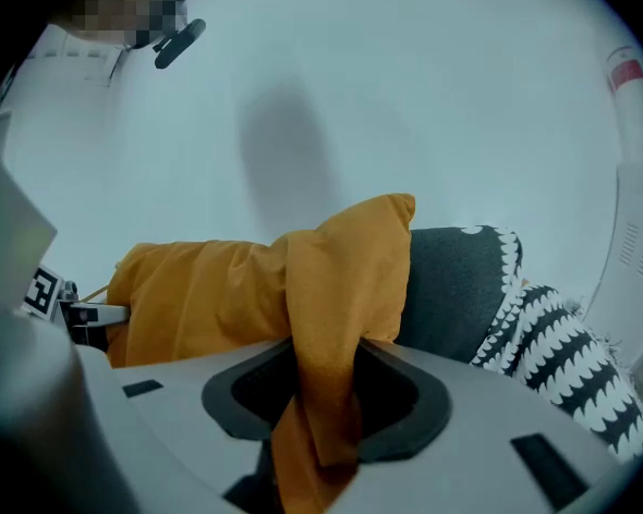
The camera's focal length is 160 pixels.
The point at (x=191, y=160) is at a depth of 43.3 cm.
A straight line from the point at (x=377, y=132) to the point at (x=315, y=221) would be 23.1 cm long.
The photo places the point at (x=315, y=221) at a depth of 38.1 cm.
Relative to the camera, the point at (x=303, y=172) sits at a depth of 34.6 cm.
A string stretched from the point at (x=438, y=220) to the point at (x=303, y=172) would measure 30.8 cm.
Of the point at (x=377, y=132) and the point at (x=242, y=161), the more distant from the viewpoint is the point at (x=242, y=161).
